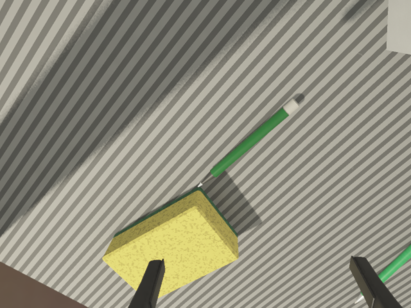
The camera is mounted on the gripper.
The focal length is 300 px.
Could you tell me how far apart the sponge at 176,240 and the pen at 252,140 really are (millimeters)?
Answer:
118 millimeters.
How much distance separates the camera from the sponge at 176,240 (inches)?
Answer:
11.1 inches.
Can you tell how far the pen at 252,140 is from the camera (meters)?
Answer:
0.264 meters.
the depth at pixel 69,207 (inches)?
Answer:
12.5 inches.
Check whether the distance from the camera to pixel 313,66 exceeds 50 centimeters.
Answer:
Nope.
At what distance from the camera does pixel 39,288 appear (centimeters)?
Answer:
58.7 centimeters.
